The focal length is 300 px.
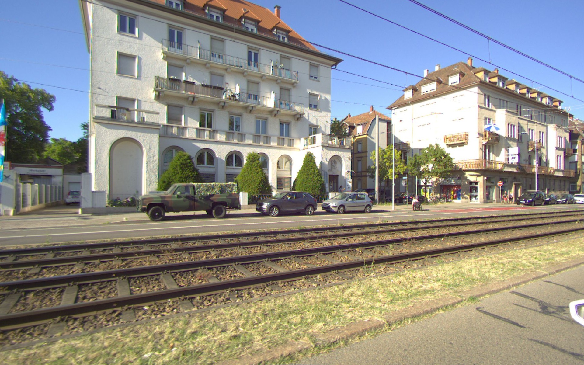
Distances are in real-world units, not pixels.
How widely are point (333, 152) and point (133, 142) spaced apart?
17.7m

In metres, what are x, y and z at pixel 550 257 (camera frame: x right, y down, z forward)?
(5.39, 1.46, 6.29)

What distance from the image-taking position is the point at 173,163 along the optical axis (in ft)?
69.8

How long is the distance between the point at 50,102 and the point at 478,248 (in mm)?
65398

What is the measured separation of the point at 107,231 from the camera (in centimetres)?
1044

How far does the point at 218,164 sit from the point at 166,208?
12.4 metres

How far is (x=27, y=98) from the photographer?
4740 centimetres

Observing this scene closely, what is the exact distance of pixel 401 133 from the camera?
165 feet

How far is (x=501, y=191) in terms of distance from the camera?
4246 cm

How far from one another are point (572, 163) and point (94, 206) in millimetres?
80664

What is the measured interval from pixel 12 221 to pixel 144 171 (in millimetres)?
8097

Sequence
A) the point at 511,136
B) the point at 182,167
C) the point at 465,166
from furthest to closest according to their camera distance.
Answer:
the point at 511,136, the point at 465,166, the point at 182,167

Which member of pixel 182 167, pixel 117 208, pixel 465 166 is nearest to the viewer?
pixel 117 208

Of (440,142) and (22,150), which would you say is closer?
(440,142)

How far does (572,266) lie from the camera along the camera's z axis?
572 centimetres

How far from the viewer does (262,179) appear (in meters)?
24.4

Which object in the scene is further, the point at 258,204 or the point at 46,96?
the point at 46,96

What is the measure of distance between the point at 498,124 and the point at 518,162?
25.4 ft

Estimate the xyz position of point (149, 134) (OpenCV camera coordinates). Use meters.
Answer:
(-10.33, -3.47, 21.41)

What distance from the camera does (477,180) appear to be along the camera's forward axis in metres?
41.0

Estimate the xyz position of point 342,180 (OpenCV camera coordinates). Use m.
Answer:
(4.99, -0.38, 30.86)

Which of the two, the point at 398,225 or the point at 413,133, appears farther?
the point at 413,133

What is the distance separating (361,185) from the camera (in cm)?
5831
